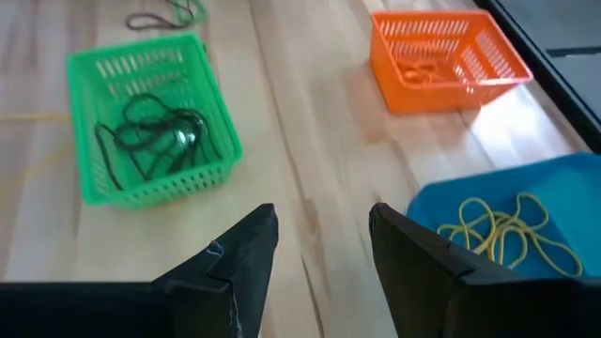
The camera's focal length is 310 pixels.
Give your best guess for how wide the green basket at (160, 67) is. Report lengths in cm. -> 11.4
Out of the blue basket at (562, 178) and the orange basket at (447, 64), which is closer in? -> blue basket
